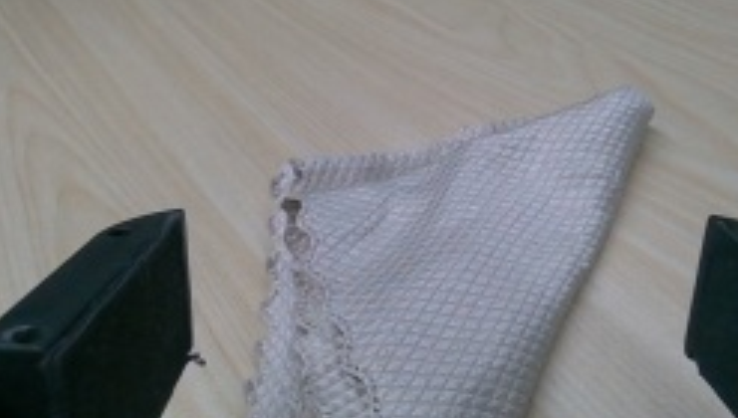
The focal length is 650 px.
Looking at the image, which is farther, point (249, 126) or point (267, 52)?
point (267, 52)

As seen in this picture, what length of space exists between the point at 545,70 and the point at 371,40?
73 mm

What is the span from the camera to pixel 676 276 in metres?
0.168

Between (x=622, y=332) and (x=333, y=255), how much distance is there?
74 millimetres

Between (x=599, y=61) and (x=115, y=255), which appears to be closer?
(x=115, y=255)

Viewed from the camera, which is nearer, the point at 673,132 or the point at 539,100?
the point at 673,132

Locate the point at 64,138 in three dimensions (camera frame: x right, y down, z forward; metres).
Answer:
(-0.115, -0.027, 0.245)

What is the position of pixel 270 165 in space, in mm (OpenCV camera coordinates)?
(-33, -15, 219)

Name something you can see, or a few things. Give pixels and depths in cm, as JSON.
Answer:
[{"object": "cloth", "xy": [446, 317], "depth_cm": 14.5}]

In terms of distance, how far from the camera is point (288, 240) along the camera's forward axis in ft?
0.582

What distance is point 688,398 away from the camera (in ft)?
0.473

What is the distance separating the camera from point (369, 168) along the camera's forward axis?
0.192 meters

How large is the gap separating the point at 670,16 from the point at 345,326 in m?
0.199

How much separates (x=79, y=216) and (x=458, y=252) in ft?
0.421

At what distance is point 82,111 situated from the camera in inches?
10.11

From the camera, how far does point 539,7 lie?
0.275m

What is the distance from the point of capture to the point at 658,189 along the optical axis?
0.191m

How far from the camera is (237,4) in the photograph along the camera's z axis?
0.309 meters
